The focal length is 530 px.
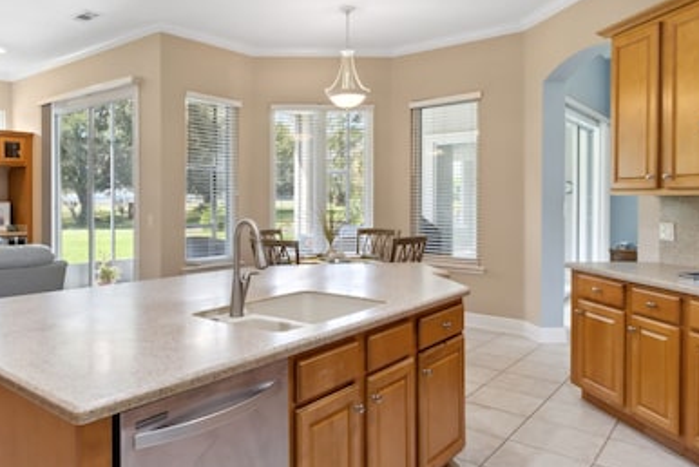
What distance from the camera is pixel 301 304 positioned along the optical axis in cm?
254

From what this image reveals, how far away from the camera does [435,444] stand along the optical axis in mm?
2541

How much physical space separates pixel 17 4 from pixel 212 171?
2.40 metres

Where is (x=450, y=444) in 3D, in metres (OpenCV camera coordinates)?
(0.45, 0.99, 2.68)

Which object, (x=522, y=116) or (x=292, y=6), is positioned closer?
(x=292, y=6)

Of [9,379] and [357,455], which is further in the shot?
[357,455]

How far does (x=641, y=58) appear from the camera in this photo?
3.54 metres

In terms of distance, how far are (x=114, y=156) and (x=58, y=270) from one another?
2.37 meters

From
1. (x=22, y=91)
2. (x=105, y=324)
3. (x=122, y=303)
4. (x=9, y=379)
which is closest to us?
(x=9, y=379)

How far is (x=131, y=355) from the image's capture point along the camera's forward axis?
1394 millimetres

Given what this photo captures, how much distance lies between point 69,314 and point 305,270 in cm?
158

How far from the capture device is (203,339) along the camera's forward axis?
62.9 inches

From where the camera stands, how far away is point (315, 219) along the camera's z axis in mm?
6107

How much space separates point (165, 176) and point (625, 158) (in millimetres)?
3745

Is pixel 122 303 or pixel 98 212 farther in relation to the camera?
pixel 98 212

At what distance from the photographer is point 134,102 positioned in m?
5.10

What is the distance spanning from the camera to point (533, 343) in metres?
5.37

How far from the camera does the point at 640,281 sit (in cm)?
328

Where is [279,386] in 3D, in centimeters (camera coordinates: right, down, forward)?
(-22, 46, 161)

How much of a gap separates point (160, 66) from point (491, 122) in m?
3.37

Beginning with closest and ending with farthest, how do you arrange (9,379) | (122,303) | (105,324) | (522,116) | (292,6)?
(9,379)
(105,324)
(122,303)
(292,6)
(522,116)

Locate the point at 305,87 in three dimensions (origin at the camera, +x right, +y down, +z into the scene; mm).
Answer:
(-531, -1671, 5969)

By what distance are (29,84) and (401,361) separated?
22.0ft
